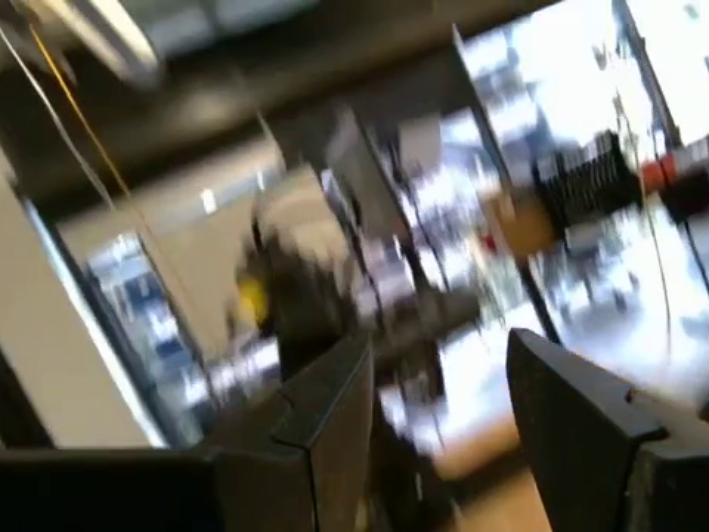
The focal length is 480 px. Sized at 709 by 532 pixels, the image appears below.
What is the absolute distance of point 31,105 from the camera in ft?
10.979

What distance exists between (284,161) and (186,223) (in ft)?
2.658

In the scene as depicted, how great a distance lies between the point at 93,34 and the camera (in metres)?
1.996

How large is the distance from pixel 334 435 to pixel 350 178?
125.0 cm

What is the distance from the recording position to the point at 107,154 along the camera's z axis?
339.5cm

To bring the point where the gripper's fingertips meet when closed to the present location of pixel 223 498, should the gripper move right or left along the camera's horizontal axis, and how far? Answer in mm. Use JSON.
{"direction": "left", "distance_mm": 31}

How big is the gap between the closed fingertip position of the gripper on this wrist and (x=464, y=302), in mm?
1038

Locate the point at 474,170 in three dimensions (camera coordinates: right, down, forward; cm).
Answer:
(91.0, -71.7, 353.3)

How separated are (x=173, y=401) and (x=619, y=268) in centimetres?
338.5

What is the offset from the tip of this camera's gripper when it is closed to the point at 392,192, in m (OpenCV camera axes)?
(0.064, -0.180, 0.949)

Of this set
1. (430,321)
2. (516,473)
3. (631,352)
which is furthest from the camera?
(631,352)

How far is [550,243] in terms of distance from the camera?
225.5cm

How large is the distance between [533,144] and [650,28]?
123.4 cm

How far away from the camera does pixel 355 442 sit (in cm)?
8.2

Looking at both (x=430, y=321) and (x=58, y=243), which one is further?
(x=58, y=243)

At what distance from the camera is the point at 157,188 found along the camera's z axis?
11.272 ft

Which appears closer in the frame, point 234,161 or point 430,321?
point 430,321

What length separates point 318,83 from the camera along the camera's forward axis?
3446 mm

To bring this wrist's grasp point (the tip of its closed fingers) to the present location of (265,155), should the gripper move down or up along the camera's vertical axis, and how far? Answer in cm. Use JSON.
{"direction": "up", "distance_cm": 79.8}

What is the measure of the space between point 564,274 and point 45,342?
11.566ft

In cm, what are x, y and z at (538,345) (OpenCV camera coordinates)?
(3.6, 1.5, 9.1)

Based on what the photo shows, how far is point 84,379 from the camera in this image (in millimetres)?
3272

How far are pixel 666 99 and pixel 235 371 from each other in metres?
3.728

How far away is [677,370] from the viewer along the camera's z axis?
212.1 centimetres

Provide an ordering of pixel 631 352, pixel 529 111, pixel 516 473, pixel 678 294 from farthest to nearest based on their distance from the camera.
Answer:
pixel 529 111 → pixel 678 294 → pixel 631 352 → pixel 516 473

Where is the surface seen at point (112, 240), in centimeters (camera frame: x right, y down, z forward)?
(-164.4, -17.8, 344.4)

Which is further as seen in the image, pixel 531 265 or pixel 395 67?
pixel 395 67
